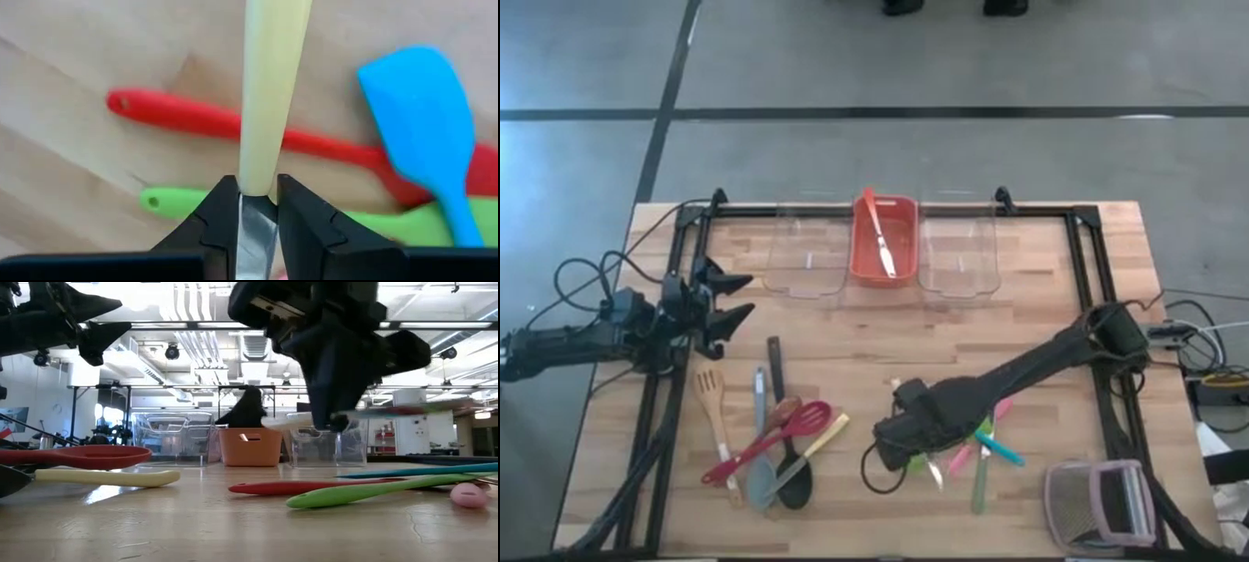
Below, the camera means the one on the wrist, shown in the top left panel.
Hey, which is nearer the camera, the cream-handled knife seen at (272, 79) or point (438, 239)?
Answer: The cream-handled knife seen at (272, 79).
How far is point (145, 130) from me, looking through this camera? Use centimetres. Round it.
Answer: 16 cm.
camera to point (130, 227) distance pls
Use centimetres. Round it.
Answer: 18 cm.
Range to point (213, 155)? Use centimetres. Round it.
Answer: 16 cm.
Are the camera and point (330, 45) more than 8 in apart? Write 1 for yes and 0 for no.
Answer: 0
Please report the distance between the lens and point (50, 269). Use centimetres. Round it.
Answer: 3 cm.
